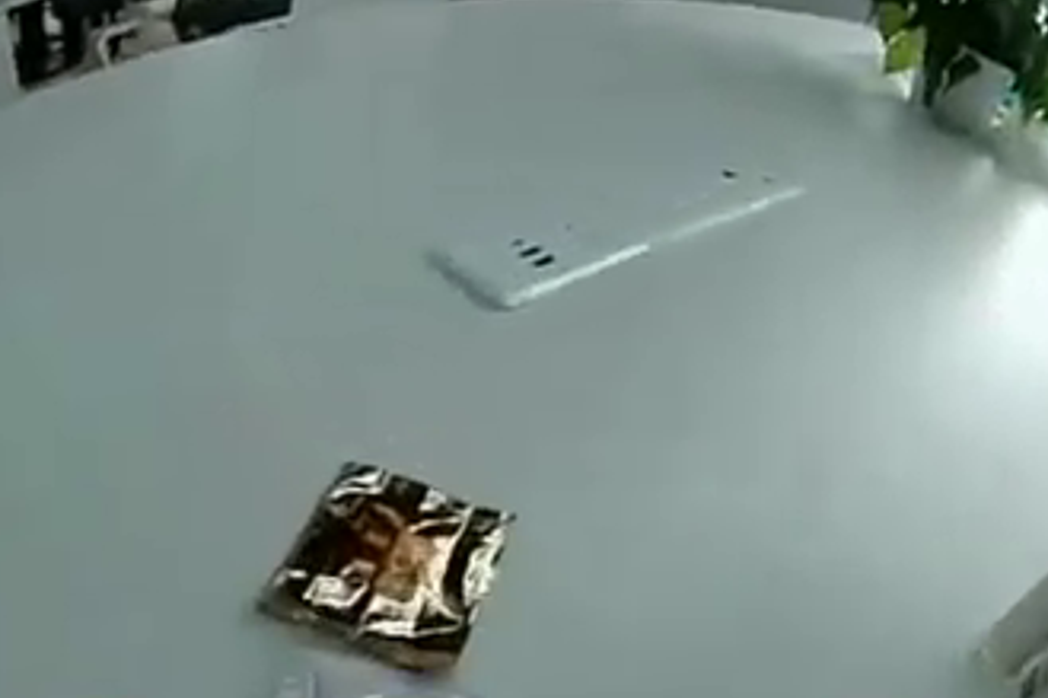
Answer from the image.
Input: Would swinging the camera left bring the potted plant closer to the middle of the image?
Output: No.
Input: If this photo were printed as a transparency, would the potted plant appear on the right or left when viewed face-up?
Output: Right.
